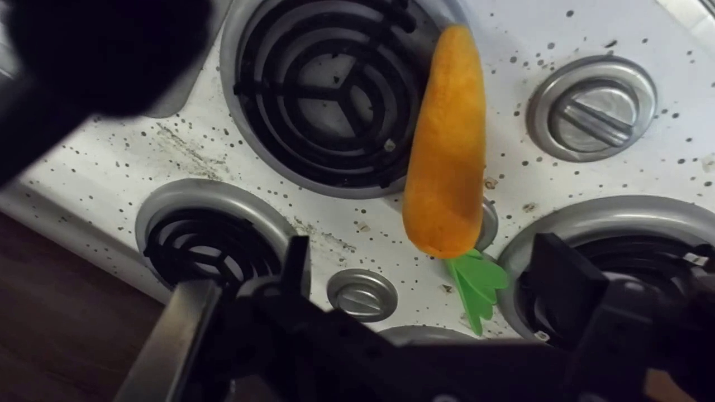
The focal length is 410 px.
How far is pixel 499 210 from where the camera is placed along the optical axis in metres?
0.236

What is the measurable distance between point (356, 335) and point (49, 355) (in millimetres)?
338

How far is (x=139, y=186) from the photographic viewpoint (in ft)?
0.971

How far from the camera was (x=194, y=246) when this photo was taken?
0.303m

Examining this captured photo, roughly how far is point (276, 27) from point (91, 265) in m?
0.287

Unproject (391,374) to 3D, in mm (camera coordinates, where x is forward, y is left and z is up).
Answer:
(75, -6, -32)

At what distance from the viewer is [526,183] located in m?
0.223

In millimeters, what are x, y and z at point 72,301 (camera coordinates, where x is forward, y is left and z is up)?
(340, 235, -82)

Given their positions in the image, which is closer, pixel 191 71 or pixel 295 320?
pixel 295 320

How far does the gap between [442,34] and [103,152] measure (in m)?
0.242

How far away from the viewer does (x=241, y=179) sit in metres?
0.274

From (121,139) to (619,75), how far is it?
28.9cm

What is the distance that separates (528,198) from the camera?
22.9 centimetres

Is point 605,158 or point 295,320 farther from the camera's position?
point 605,158

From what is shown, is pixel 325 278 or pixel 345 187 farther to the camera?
pixel 325 278

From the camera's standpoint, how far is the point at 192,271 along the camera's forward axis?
0.317m

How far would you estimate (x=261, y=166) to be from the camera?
0.264m

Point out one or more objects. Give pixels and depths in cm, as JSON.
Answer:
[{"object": "small knob", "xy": [490, 223], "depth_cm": 23.5}, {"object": "green leaves", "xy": [481, 282], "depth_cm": 22.9}, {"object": "burner", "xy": [342, 94], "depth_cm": 21.6}, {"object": "carrot plush", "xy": [446, 146], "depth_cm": 16.5}]
